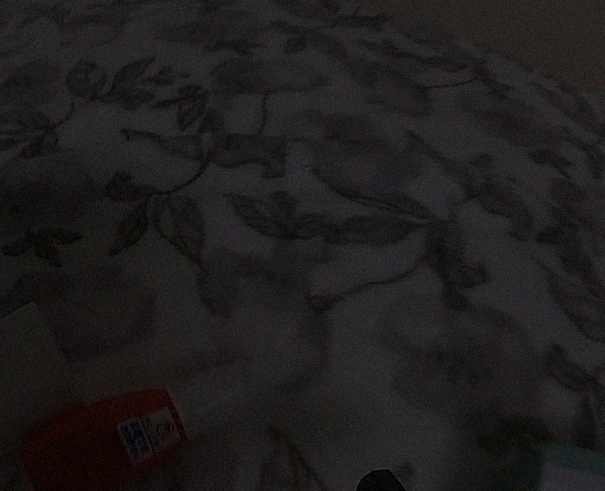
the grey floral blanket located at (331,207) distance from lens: 22 cm
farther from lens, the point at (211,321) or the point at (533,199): the point at (533,199)
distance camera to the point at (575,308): 21 cm
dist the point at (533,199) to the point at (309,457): 18 cm
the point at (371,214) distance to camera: 22 cm
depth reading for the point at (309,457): 15 cm
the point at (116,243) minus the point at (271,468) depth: 5 cm
